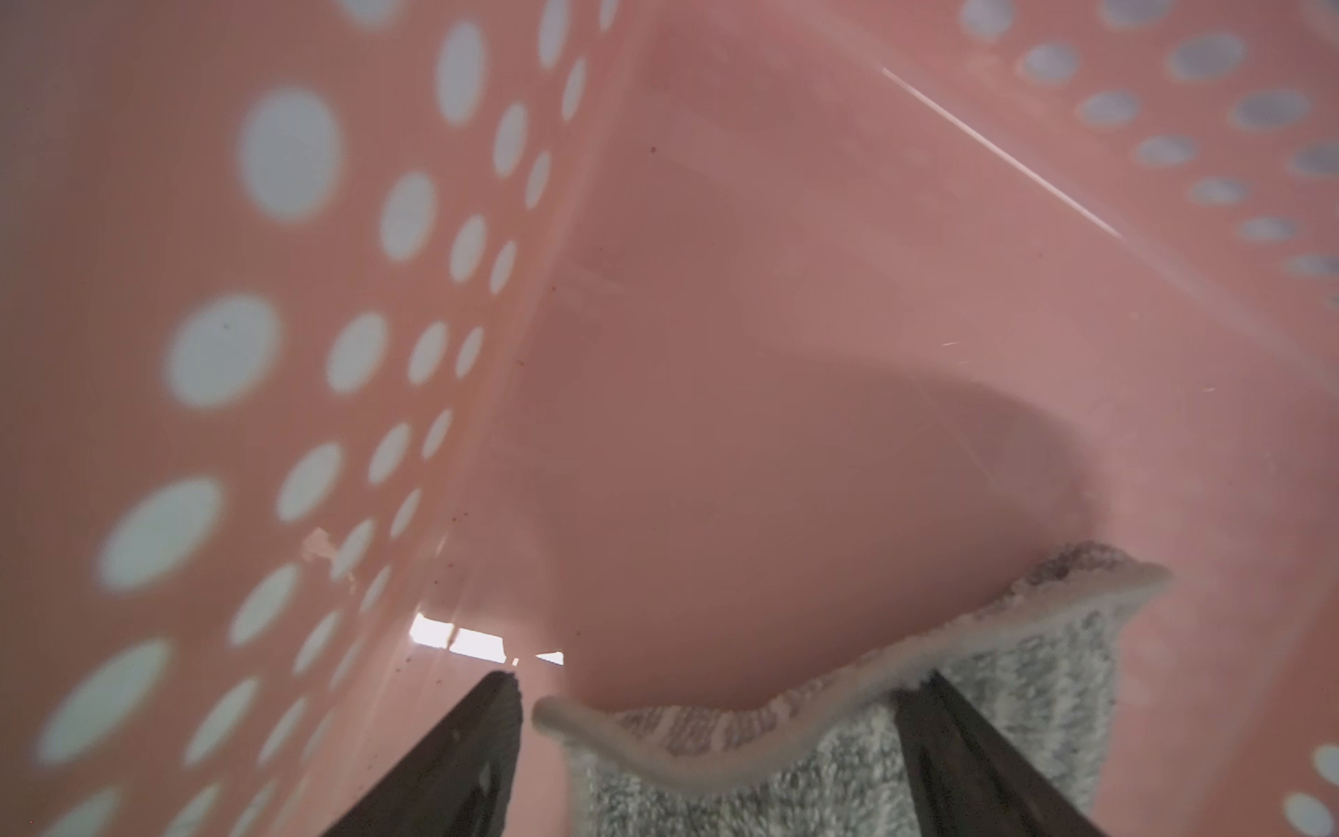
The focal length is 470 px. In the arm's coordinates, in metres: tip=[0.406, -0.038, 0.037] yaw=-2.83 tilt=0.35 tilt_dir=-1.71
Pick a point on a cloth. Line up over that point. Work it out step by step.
Cloth: pixel (797, 765)
Going straight down, the gripper lands at: (671, 622)
Offset right in the picture: about 0.022 m
Offset up in the picture: about -0.014 m
Picture right, in the arm's axes = (cos(yaw), sin(yaw)) = (cos(-2.83), sin(-2.83)) = (-0.952, -0.307)
Picture up, in the arm's axes = (-sin(yaw), cos(yaw)) = (0.307, -0.952)
Move = offset right * picture right + offset up * picture up = 0.022 * (-0.952, -0.307) + (-0.014) * (0.307, -0.952) = (-0.025, 0.007) m
Goal = tip + move = (0.406, -0.038) + (-0.025, 0.007) = (0.381, -0.031) m
Length of the move = sqrt((-0.025)^2 + 0.007^2) = 0.026 m
Lined up already (within 0.02 m)? 0.026 >= 0.02, so no
